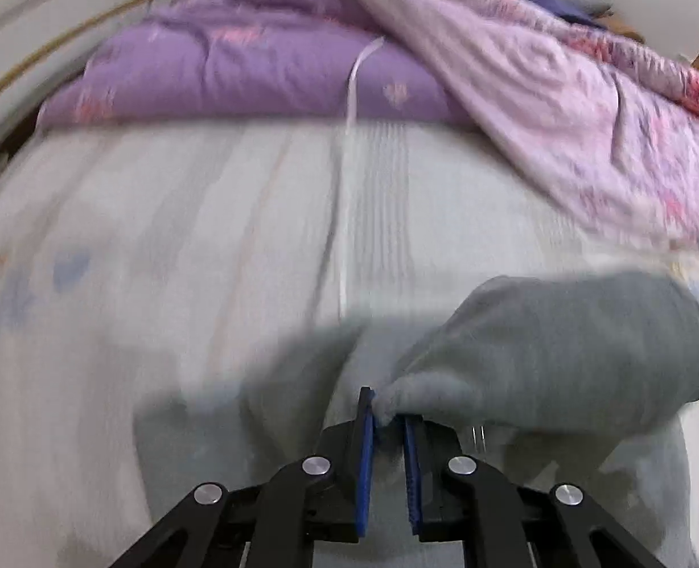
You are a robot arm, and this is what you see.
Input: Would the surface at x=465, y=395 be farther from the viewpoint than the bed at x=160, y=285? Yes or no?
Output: No.
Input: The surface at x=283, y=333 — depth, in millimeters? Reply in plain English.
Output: In camera coordinates, the surface at x=283, y=333 has a depth of 259 millimeters.
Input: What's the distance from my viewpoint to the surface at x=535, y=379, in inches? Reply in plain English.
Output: The camera is separated from the surface at x=535, y=379 by 3.9 inches.
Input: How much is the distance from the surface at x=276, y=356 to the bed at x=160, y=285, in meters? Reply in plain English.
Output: Taking depth into account, the surface at x=276, y=356 and the bed at x=160, y=285 are 0.131 meters apart.
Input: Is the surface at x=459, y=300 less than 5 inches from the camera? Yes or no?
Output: No.
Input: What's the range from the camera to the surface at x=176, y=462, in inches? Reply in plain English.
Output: Along the camera's viewing axis, the surface at x=176, y=462 is 7.5 inches out.
